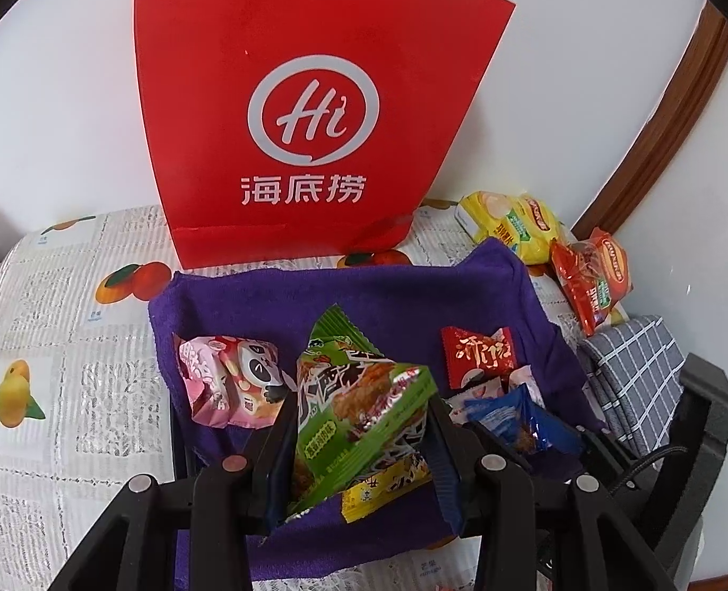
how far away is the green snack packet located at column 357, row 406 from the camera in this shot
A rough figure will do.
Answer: 86 mm
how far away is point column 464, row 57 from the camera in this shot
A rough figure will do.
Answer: 165 mm
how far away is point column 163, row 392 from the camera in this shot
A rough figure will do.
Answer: 200 mm
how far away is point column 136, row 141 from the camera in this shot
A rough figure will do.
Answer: 248 mm
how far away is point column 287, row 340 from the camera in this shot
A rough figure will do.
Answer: 247 mm
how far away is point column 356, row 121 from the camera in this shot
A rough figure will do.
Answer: 195 mm
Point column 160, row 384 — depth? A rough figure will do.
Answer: 203 mm
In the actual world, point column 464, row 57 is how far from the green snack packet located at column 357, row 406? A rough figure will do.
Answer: 216 mm
